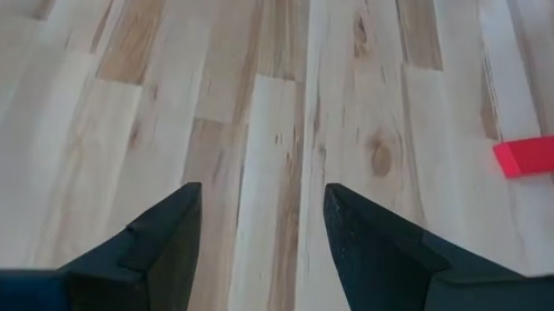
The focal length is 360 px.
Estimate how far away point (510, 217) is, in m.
0.29
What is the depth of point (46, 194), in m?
0.24
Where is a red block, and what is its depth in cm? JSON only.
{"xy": [551, 153], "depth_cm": 30.0}
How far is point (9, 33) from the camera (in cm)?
29.0
